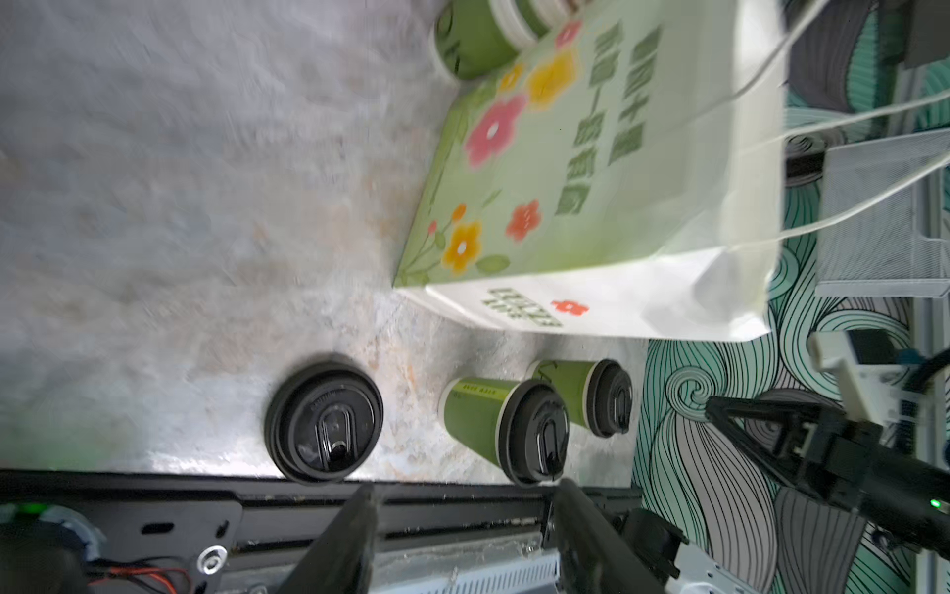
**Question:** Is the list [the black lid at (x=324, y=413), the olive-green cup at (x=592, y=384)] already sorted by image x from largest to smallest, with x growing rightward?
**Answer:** no

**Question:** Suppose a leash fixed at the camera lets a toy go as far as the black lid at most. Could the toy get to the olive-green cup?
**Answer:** no

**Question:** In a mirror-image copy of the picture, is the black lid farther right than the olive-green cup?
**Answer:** yes

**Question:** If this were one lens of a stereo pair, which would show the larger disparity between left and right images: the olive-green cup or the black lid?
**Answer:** the black lid

